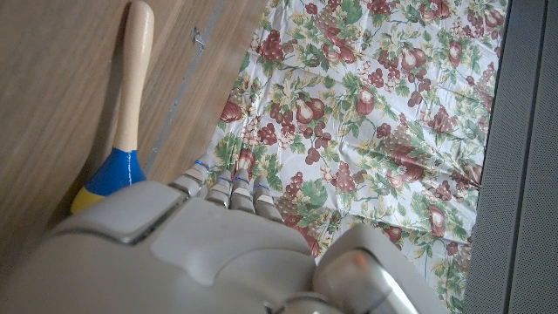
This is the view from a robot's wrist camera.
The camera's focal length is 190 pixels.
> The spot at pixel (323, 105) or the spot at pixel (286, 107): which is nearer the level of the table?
the spot at pixel (286, 107)
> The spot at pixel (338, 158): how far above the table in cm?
36.3 cm
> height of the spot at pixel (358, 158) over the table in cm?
42.4 cm
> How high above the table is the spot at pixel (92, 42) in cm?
0.0 cm
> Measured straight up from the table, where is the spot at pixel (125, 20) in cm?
0.0 cm
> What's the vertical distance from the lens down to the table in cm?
12.0 cm
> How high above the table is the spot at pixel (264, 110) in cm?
10.1 cm
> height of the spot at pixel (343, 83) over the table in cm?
28.9 cm
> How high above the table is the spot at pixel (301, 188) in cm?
27.0 cm
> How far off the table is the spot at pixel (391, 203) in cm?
54.6 cm
